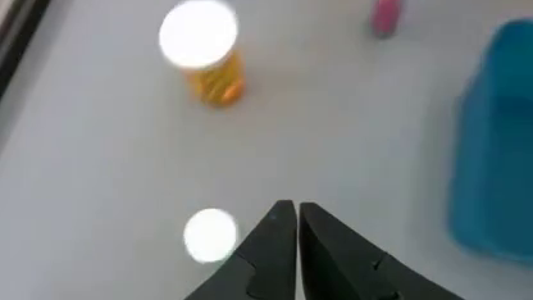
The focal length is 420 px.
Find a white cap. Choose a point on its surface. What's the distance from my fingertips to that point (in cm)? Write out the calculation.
Where the fingertips would meet: pixel (298, 218), depth ≈ 11.0 cm
White cap: pixel (200, 26), depth ≈ 23.2 cm
Forward = object depth - fingertip depth = 23.2 - 11.0 = 12.2 cm
Right of the fingertips ≈ -4.3 cm
Down from the fingertips ≈ -8.6 cm
Distance = √(forward² + right² + down²) = √(12.2² + (-4.3)² + (-8.6)²) = 15.5 cm
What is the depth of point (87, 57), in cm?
30.7
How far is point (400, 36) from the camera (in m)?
0.290
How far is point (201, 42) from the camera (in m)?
0.229
